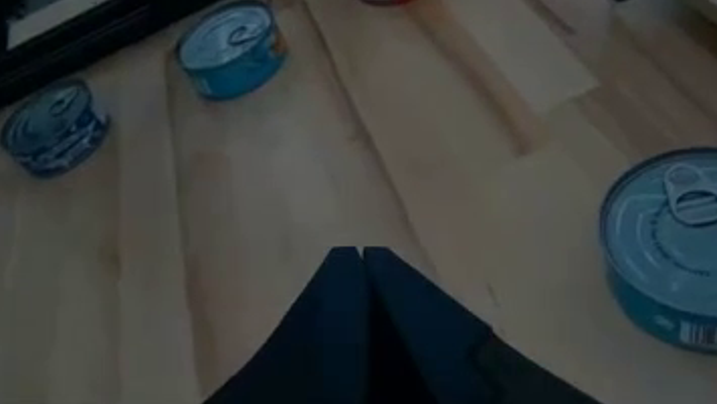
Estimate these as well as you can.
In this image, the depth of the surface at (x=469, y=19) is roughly 47.6cm.
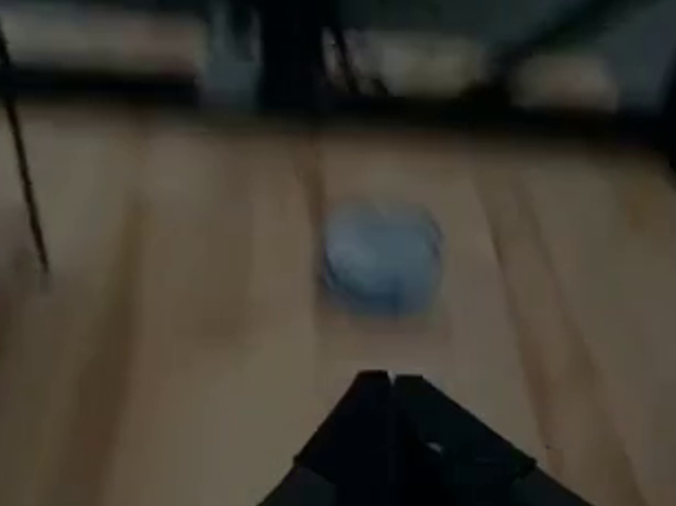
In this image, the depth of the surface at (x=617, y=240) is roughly 58.5cm.
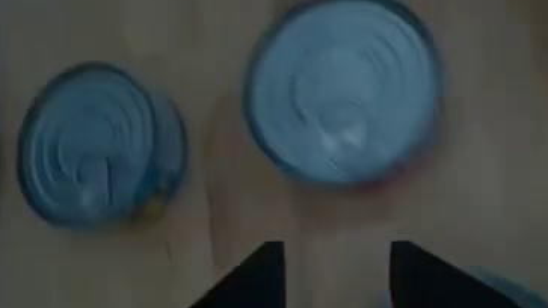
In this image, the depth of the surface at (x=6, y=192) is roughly 30.4cm.
